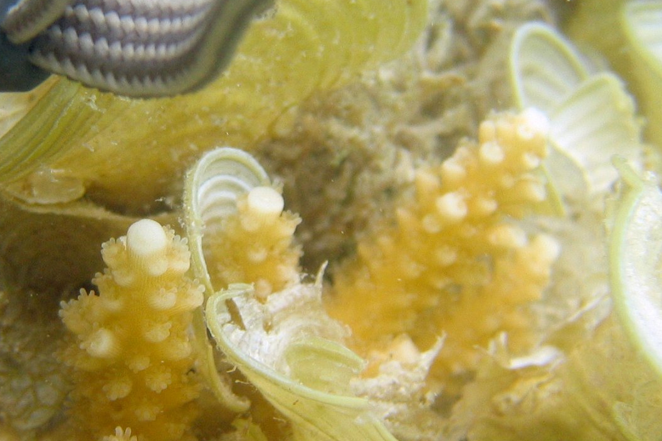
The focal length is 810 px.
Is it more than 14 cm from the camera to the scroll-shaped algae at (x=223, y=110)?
No

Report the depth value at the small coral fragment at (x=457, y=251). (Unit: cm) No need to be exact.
8 cm

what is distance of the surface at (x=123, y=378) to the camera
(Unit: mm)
66 mm

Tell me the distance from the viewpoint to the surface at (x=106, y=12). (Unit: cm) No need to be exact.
7 cm

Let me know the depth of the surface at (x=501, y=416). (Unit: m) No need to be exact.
0.08 m

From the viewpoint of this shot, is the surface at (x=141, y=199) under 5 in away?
Yes

